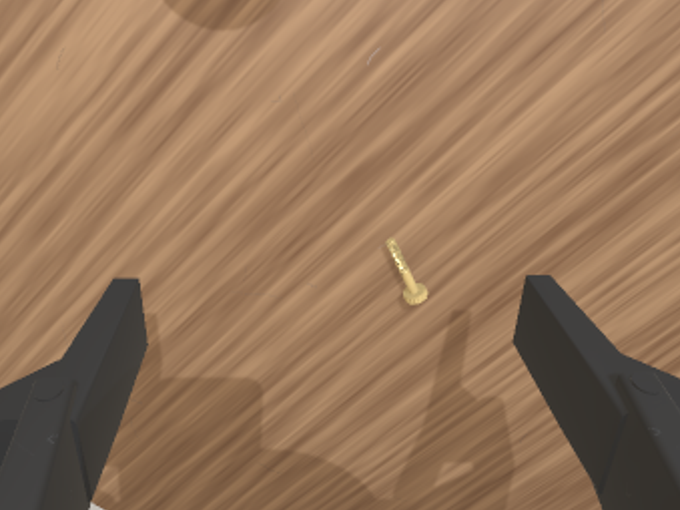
[request] Please compare point (167,99) and the bolt seen at (412,288) and say which is nearer to the camera.
[reply] Point (167,99)
[request] Report the depth value at point (221,422).
[reply] Around 7.7 inches
[request] Need the closer of point (402,25) and point (333,260) to the camera.
[reply] Point (402,25)
[request] depth from camera for point (550,9)
[reply] Around 5.2 inches
[request] Could you tell me how far apart the bolt seen at (412,288) and point (167,99) really are?
[reply] Around 3.5 inches
